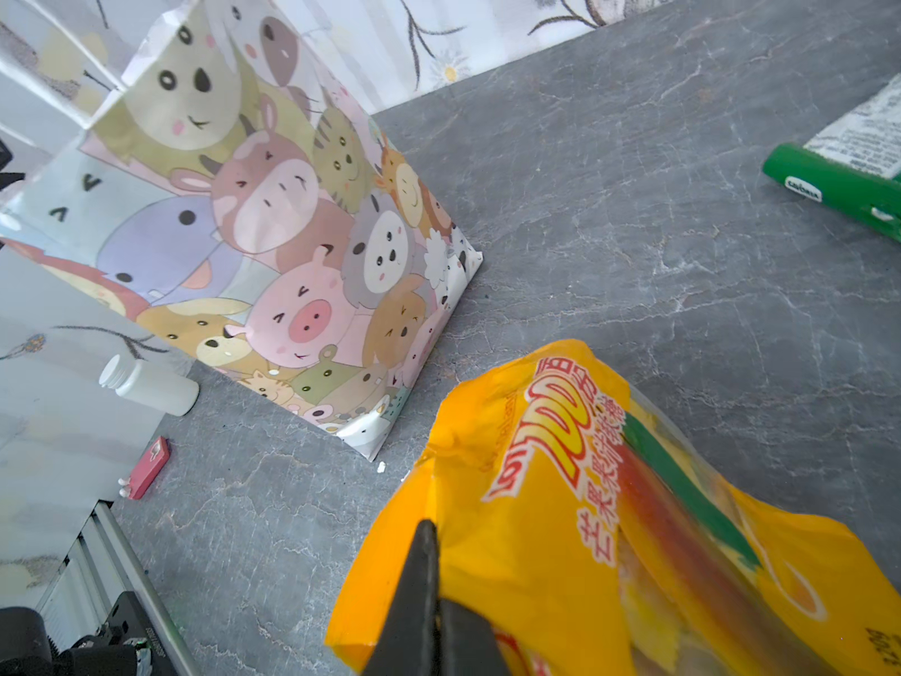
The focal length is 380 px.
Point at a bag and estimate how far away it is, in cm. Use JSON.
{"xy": [232, 209], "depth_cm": 15.8}
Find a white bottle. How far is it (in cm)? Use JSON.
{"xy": [138, 378], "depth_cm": 50.2}
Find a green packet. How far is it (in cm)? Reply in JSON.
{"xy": [878, 165], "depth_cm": 20.3}
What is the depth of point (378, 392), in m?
0.28
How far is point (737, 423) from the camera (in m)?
0.21
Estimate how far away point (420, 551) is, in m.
0.07
